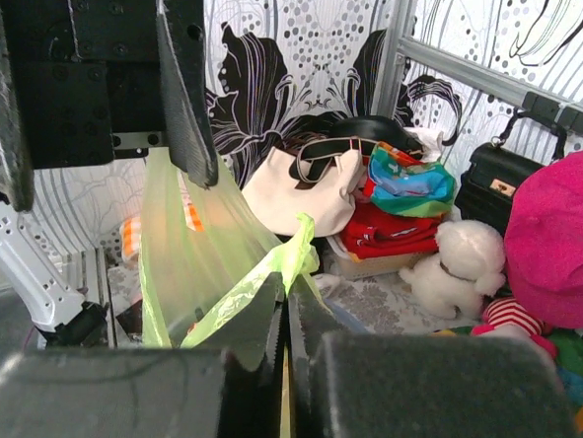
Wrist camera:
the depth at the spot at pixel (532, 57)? 646 mm
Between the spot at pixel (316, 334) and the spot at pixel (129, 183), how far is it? 867 mm
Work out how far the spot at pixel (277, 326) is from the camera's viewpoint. 91 mm
